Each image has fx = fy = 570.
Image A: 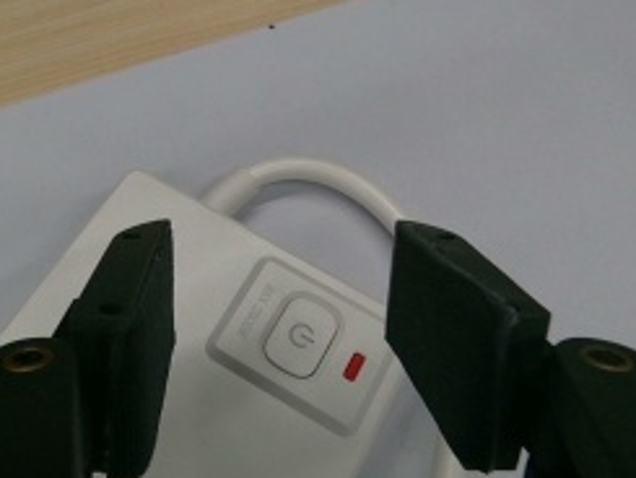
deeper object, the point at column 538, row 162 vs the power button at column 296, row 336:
the point at column 538, row 162
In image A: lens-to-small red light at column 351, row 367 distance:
0.130 metres
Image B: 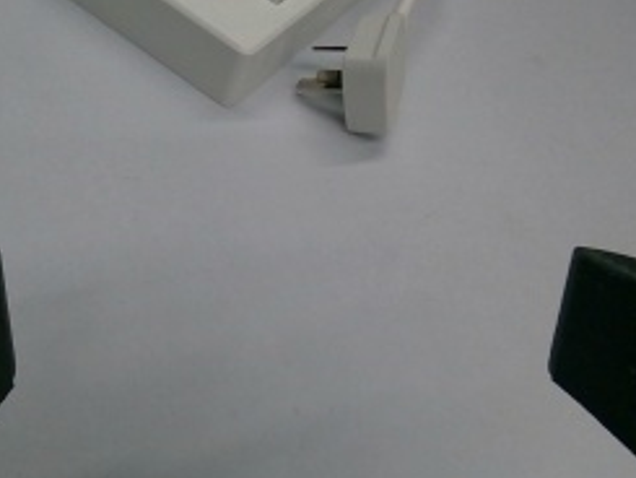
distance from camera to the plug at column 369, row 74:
0.201 metres
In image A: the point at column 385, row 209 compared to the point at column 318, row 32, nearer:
the point at column 385, row 209
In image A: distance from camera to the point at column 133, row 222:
0.139 metres
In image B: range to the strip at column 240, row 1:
0.204 metres
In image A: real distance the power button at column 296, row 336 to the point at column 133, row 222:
0.050 metres
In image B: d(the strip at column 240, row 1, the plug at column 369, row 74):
0.054 metres
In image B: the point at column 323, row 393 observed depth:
0.154 metres
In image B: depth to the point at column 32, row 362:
0.126 metres
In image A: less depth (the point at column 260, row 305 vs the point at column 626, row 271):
the point at column 260, row 305
